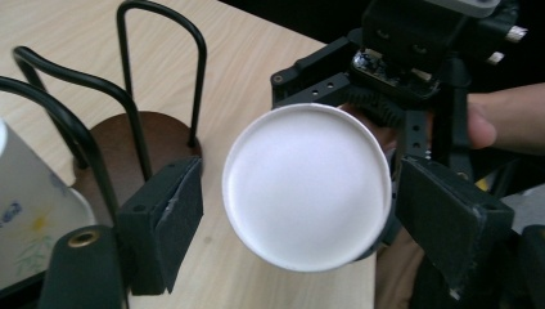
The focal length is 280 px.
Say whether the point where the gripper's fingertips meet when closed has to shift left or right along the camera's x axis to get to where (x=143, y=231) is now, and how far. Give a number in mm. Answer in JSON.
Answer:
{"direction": "left", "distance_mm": 39}

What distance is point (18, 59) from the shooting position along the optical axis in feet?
0.479

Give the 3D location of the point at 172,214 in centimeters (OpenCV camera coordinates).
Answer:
(-2.6, 1.5, 7.3)

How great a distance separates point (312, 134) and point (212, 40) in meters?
0.348

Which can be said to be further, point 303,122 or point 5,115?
point 5,115

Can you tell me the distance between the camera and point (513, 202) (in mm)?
1357

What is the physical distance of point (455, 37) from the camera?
128 mm

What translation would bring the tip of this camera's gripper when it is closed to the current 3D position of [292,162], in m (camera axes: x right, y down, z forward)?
(-0.001, -0.004, 0.012)

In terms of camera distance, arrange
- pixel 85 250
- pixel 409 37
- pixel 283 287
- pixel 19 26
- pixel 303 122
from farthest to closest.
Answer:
pixel 19 26 > pixel 283 287 > pixel 409 37 > pixel 303 122 > pixel 85 250

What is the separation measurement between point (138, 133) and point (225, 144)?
0.446 ft

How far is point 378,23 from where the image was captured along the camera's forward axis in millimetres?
143

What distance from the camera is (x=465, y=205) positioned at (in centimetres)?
6.6

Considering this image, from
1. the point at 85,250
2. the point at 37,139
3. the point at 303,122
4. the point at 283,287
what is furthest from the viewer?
the point at 37,139

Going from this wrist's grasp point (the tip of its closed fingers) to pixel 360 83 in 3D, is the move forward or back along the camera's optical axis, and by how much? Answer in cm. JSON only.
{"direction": "forward", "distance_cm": 5.3}

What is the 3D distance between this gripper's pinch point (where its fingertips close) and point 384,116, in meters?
0.080

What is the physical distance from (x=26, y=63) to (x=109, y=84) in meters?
0.056

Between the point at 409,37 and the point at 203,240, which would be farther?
the point at 203,240

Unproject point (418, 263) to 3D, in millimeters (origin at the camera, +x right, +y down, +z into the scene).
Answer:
(182, 135, 346)

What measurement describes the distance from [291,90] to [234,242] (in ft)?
0.449

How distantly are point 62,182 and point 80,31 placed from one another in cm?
29.7

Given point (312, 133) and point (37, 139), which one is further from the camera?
point (37, 139)

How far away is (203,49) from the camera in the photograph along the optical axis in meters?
0.195

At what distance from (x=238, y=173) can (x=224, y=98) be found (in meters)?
0.230

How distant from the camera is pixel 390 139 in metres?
0.180

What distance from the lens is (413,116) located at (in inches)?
5.92

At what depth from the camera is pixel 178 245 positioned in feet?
0.253

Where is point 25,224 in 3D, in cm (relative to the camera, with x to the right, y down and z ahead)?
(-10.0, 2.8, 11.2)
